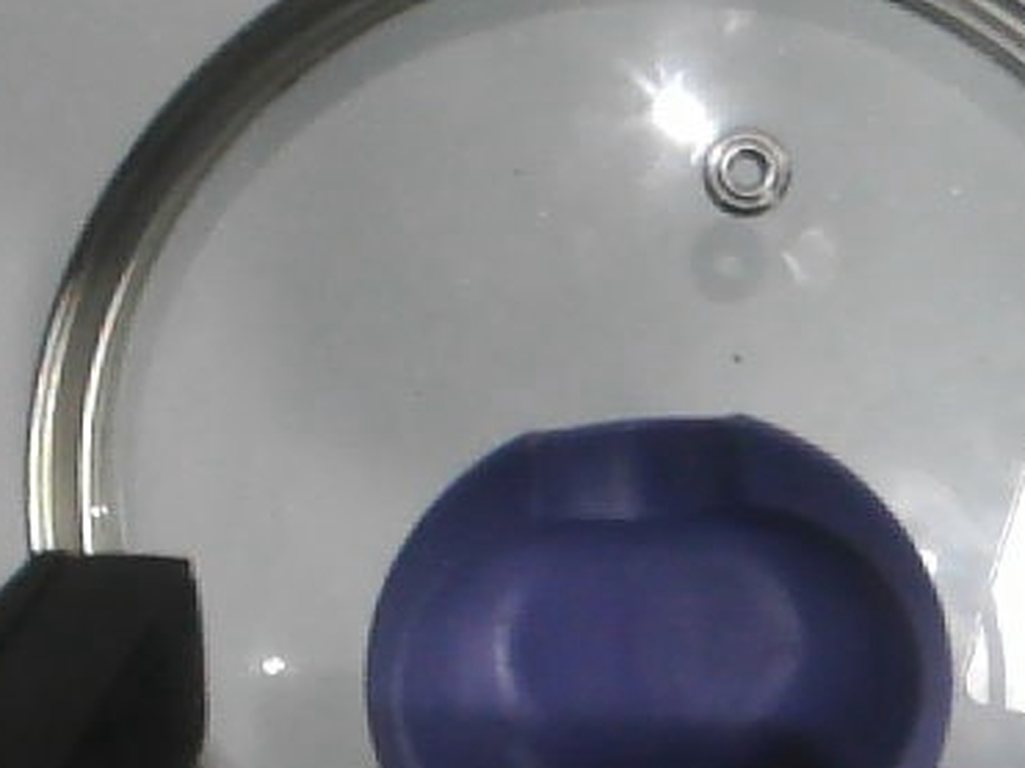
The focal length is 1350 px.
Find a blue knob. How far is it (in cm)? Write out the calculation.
Position in the image: (653, 703)
Endpoints: (369, 704), (949, 649)
Span in the image = √((949 - 369)² + (704 - 649)²) = 583 px
True span ≈ 6.1 cm
Distance = focal length · true span / span in the image = 1350 · 6.1 / 583 = 14.1 cm
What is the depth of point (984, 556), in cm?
19.9
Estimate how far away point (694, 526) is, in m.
0.146
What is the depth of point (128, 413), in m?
0.194
